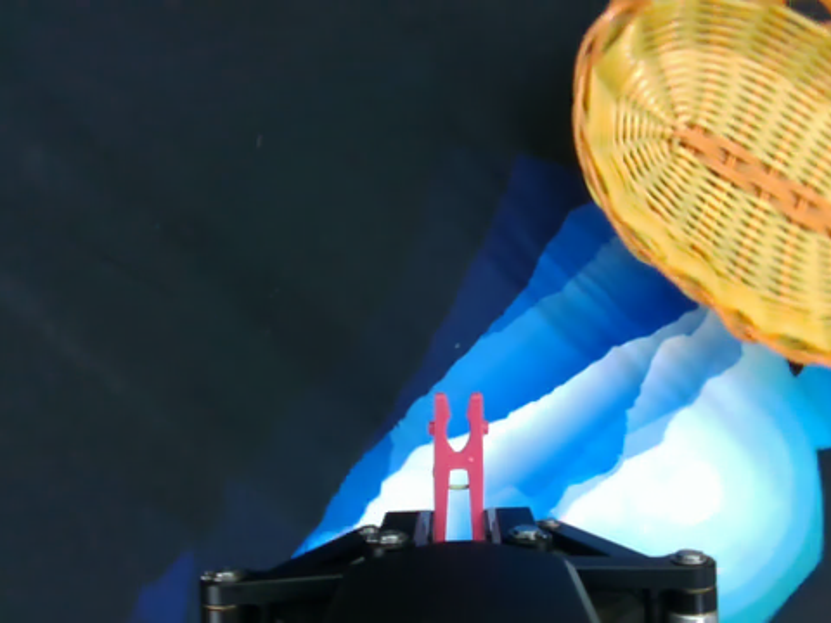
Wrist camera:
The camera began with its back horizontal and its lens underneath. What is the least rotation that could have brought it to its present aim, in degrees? 6
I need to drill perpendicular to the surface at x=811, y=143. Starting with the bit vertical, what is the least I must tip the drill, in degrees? 7
